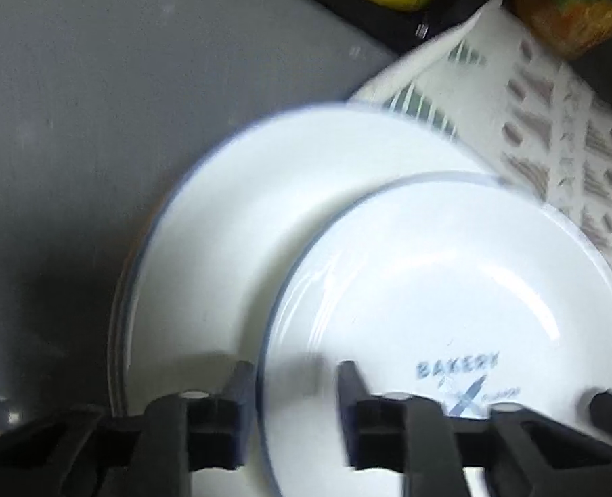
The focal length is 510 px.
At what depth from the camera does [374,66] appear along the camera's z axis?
0.900 feet

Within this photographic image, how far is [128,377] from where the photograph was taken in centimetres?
13.0

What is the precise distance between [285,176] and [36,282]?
104 millimetres

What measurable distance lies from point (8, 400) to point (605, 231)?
15.49 inches

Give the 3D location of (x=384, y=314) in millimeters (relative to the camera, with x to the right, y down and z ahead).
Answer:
(29, 24, 180)

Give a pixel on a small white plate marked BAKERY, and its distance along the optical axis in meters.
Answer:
[445, 303], 0.192 meters

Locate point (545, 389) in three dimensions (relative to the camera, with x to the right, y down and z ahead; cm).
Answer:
(10.6, 6.2, 19.8)

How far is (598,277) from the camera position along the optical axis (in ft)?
0.644

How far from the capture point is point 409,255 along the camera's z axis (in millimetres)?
186

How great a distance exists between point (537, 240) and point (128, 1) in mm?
222

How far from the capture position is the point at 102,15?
0.210m

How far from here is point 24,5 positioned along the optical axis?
19.3cm

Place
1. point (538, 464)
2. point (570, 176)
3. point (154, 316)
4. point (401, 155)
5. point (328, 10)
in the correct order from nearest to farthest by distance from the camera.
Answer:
point (538, 464) → point (154, 316) → point (401, 155) → point (328, 10) → point (570, 176)

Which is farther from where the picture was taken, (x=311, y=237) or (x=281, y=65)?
(x=281, y=65)

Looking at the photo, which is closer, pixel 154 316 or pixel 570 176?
pixel 154 316

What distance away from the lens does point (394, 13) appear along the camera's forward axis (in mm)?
256

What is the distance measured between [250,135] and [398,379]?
0.102m

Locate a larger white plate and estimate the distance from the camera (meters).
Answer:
(249, 202), 0.167 meters

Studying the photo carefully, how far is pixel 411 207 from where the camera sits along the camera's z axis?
0.598 feet
